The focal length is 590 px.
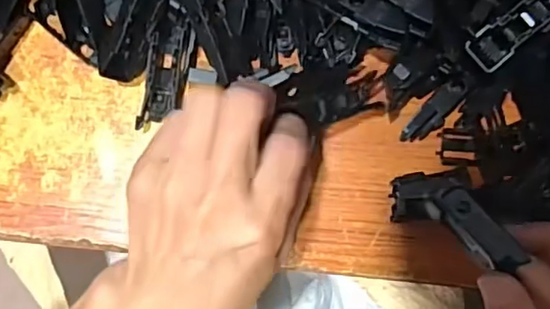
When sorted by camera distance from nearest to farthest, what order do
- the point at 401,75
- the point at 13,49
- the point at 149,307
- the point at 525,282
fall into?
1. the point at 525,282
2. the point at 149,307
3. the point at 401,75
4. the point at 13,49

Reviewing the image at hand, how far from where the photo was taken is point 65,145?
320 mm

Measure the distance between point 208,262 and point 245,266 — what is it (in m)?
0.01

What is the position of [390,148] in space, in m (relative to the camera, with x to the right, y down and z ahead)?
(0.064, -0.003, 0.322)

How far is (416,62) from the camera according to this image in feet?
0.97

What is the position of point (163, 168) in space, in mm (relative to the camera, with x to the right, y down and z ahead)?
(-45, 6, 243)

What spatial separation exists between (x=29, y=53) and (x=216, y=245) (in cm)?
16.6

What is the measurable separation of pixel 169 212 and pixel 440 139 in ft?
0.52

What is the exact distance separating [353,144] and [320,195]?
0.03 meters

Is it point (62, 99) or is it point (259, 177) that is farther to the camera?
point (62, 99)

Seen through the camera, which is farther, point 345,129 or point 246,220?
point 345,129

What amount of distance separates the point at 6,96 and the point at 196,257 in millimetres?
154

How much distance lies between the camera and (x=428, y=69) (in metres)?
0.29

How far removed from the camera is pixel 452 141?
12.52 inches

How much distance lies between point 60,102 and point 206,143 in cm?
12.5

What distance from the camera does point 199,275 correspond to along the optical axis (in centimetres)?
24.3

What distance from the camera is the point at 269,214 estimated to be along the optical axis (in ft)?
0.77

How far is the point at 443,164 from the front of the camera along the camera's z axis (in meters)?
0.32

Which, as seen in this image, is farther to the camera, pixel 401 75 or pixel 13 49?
pixel 13 49

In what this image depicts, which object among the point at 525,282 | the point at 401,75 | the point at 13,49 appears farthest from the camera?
the point at 13,49

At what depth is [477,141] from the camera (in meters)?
0.31

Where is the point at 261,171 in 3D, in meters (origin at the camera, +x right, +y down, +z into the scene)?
(-0.005, 0.007, 0.243)

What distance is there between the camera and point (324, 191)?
1.039 ft
